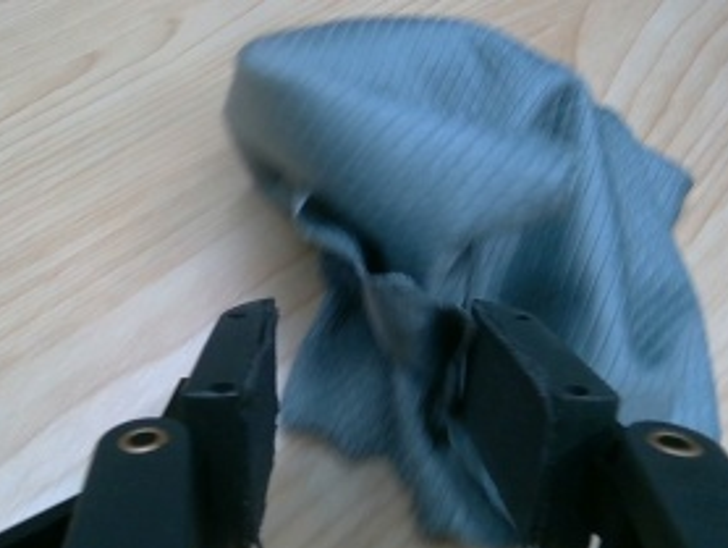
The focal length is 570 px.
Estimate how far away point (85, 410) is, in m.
0.124
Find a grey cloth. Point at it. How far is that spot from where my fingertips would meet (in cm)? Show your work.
Where the fingertips would meet: at (365, 352), depth: about 11.4 cm
Grey cloth: at (470, 187), depth: about 9.4 cm
Forward = object depth - fingertip depth = 9.4 - 11.4 = -2.0 cm
Right of the fingertips: about 1.6 cm
Down from the fingertips: about -2.9 cm
Straight-line distance = sqrt(forward^2 + right^2 + down^2) = sqrt((-2.0)^2 + 1.6^2 + (-2.9)^2) = 3.9 cm
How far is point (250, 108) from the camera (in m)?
0.117
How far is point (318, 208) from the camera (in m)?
0.113
